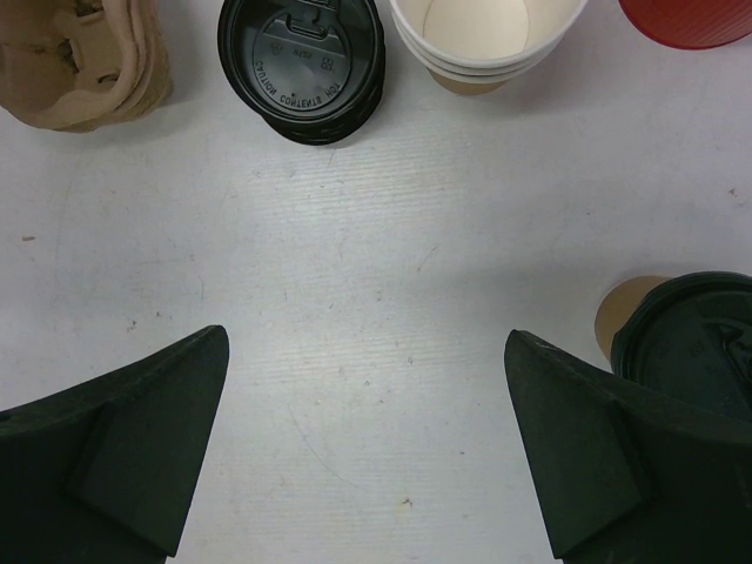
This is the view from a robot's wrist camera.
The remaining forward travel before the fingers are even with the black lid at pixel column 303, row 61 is 18.9 centimetres.
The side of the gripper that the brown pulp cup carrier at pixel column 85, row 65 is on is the left.
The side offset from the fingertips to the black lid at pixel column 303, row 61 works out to 3.8 centimetres left.
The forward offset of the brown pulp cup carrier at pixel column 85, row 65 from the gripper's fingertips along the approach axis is 23.8 centimetres.
